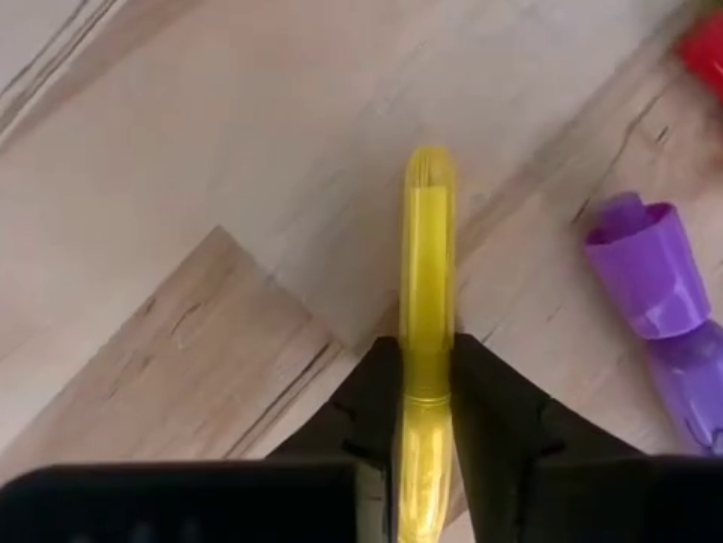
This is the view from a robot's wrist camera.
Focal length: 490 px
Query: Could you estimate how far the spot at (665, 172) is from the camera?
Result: 8.7 centimetres
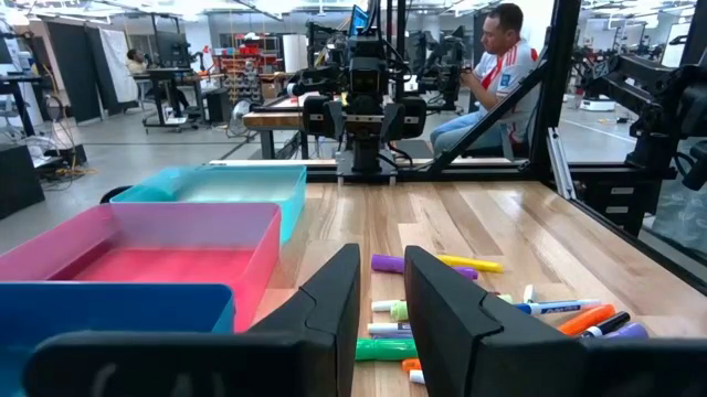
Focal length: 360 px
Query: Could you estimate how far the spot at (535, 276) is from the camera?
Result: 39.6 centimetres
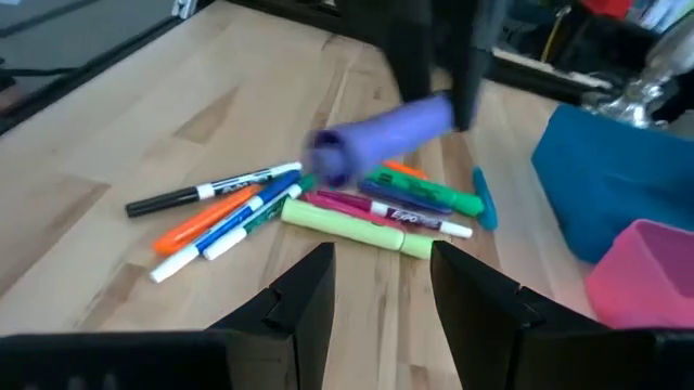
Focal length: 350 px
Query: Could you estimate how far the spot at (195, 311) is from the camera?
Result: 20.6 centimetres
